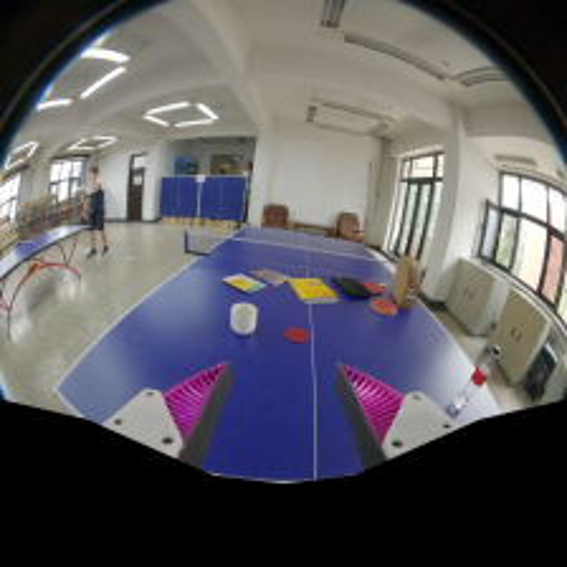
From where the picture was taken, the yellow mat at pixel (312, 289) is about 3.8 ft away.
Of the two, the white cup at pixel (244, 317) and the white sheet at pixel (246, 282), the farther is the white sheet.
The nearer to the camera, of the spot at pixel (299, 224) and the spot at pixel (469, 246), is the spot at pixel (469, 246).
